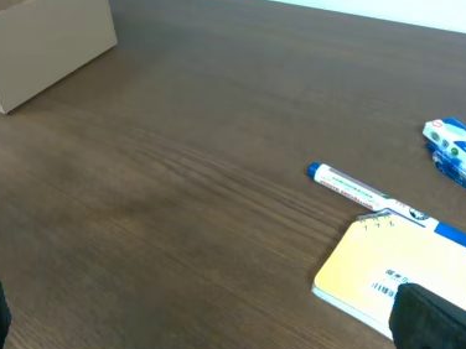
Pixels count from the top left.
### Splitting the image down the middle, would the right piece hold more or less of the box located at 4,17 than the left piece?
a. less b. more
a. less

### If I widen the canvas only on the side opposite where the notepad lies relative to the gripper, do I extend the left or right edge?
a. right b. left
b. left

